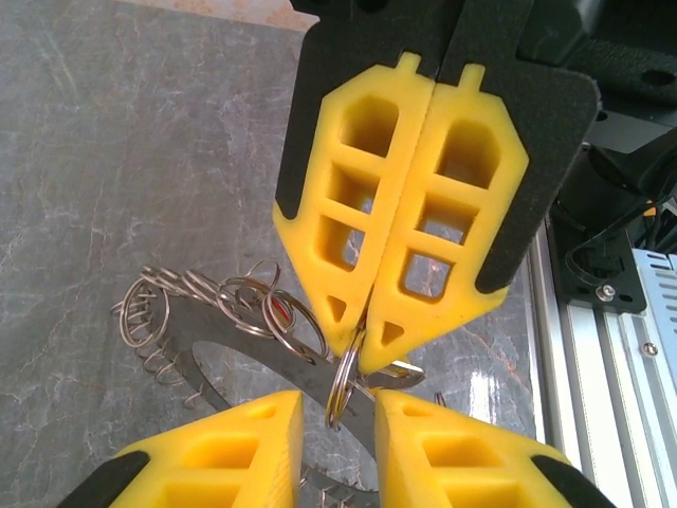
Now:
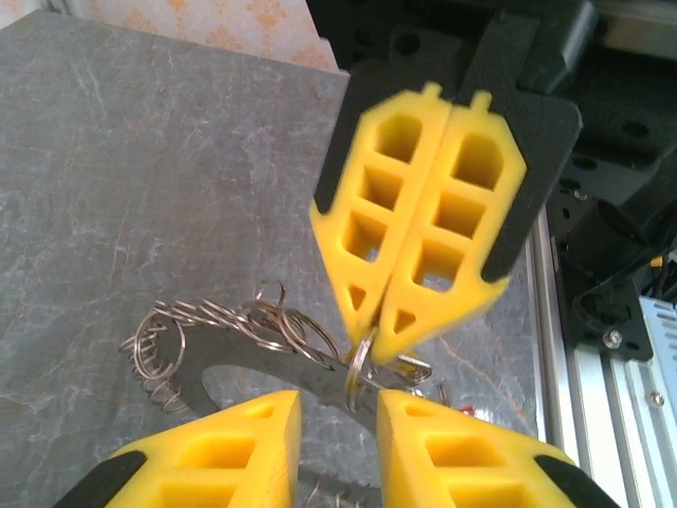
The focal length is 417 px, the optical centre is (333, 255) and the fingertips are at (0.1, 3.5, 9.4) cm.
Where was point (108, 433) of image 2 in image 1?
[97, 418]
